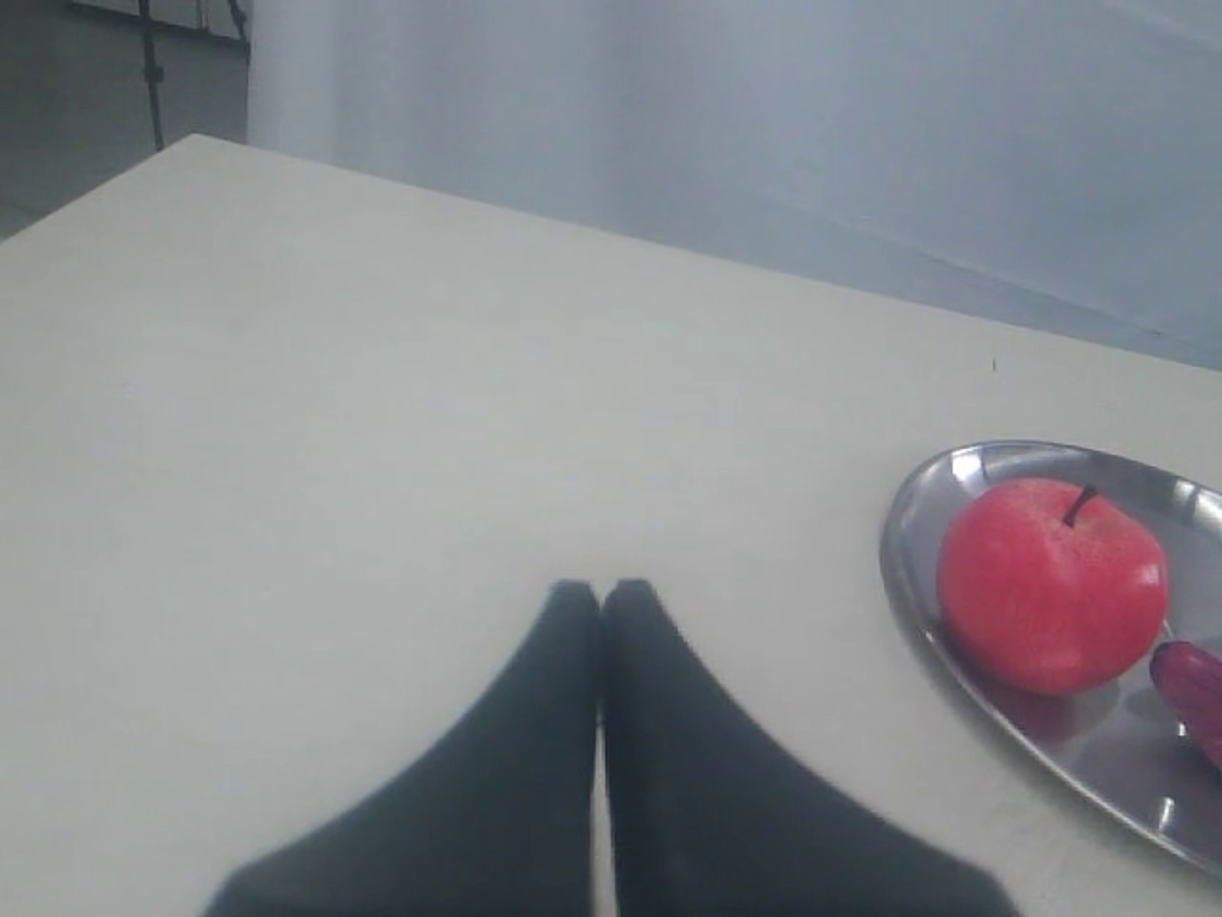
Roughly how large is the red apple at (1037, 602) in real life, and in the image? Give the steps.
Actual span ≈ 7.9 cm
Endpoints: (986, 671), (1113, 504)
Apparent span = √((1113 - 986)² + (671 - 504)²) = 210 px
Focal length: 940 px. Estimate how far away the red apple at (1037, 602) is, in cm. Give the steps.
Depth = focal length · actual span / apparent span = 940 · 7.9 / 210 = 35.4 cm
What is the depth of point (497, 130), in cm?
100.2
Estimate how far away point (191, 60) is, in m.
3.065
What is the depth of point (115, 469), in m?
0.382
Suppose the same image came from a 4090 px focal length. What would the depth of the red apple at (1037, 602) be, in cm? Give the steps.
Depth = focal length · actual span / apparent span = 4090 · 7.9 / 210 = 153.9 cm
